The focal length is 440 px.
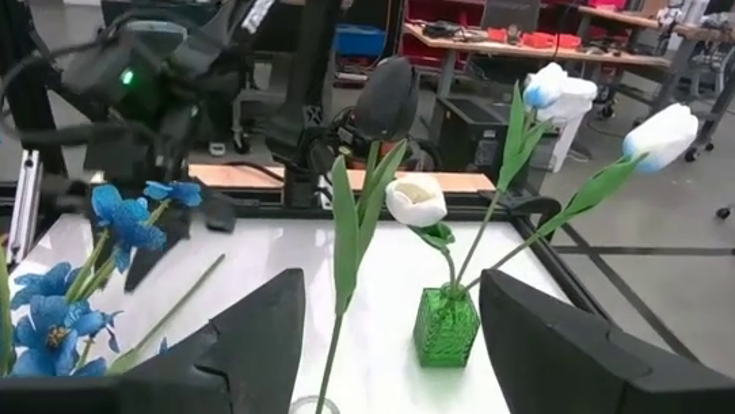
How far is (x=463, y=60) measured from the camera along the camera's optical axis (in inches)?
136.19

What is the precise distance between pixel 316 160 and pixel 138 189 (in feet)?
0.990

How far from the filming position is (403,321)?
528mm

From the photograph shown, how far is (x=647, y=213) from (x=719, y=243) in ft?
1.231

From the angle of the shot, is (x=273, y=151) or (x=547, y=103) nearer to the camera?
(x=547, y=103)

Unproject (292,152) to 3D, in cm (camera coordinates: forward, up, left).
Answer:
(63.9, 7.9, 11.1)

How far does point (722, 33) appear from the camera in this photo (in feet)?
9.714

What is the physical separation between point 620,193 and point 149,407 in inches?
129.80

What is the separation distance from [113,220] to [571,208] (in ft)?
1.056

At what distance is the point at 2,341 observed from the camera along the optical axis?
19.0cm

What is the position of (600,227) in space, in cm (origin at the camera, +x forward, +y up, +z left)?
(248.5, -11.4, -130.3)

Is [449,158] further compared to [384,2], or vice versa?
[384,2]

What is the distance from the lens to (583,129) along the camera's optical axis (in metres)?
3.861

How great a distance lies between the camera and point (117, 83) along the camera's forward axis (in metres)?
0.378

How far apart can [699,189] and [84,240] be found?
3659 mm

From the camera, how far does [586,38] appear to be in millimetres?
3501

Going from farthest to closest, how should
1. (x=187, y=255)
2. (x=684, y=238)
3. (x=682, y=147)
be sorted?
(x=684, y=238) > (x=187, y=255) > (x=682, y=147)

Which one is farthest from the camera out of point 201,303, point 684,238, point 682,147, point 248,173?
point 684,238

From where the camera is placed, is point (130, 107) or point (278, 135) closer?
point (130, 107)

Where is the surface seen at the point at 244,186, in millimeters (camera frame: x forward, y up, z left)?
(724, 34, 206)

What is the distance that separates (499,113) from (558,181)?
85.4cm

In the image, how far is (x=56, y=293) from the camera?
0.202m

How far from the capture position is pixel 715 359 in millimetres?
1716
